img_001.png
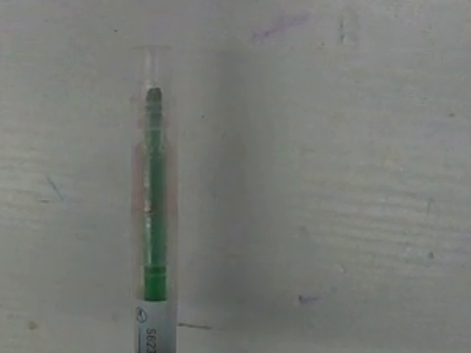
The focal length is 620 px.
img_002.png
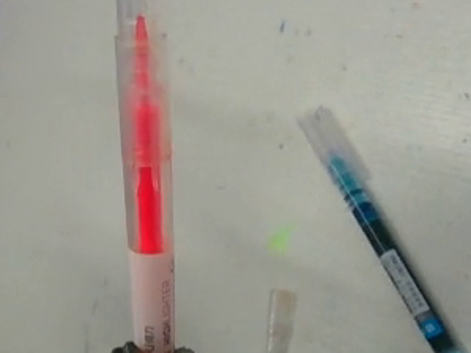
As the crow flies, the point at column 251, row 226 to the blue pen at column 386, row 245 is 8.4 centimeters.
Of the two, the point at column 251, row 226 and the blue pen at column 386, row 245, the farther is the point at column 251, row 226.
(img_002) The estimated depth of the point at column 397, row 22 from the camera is 29.9 centimeters.
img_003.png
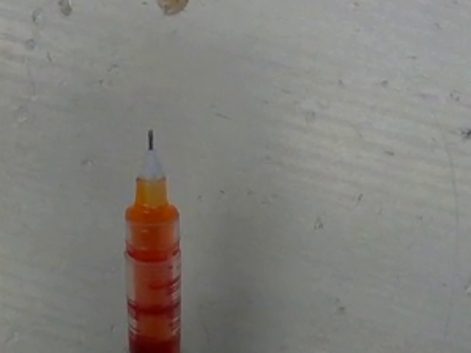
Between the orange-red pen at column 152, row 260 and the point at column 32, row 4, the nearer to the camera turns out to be the orange-red pen at column 152, row 260.
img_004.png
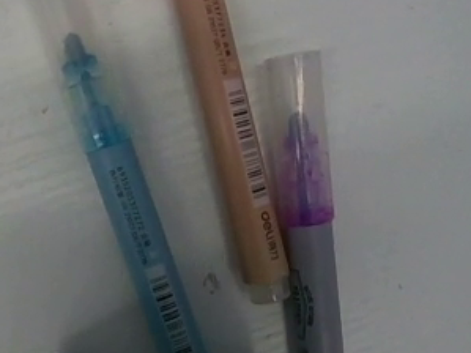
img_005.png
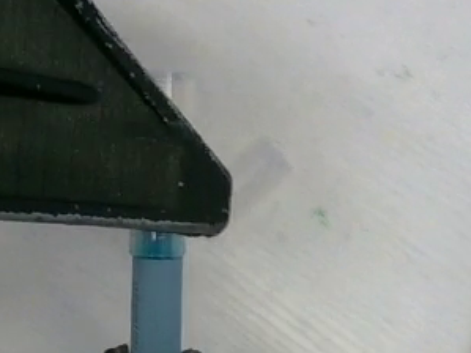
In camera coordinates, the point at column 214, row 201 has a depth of 12.2 centimeters.
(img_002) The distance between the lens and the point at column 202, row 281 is 35.5 centimeters.
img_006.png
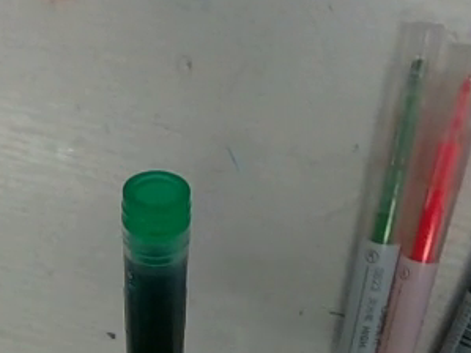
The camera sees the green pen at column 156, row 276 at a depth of 9.5 centimeters.
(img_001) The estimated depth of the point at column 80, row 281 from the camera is 17.0 centimeters.
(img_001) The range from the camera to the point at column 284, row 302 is 17.1 centimeters.
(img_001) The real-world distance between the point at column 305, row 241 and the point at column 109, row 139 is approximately 5.8 centimeters.
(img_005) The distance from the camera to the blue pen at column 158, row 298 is 13.0 centimeters.
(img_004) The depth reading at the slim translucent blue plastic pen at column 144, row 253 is 14.0 centimeters.
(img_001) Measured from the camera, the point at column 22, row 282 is 17.0 centimeters away.
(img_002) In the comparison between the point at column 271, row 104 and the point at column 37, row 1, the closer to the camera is the point at column 271, row 104.
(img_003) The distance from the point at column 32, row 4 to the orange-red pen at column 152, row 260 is 7.2 centimeters.
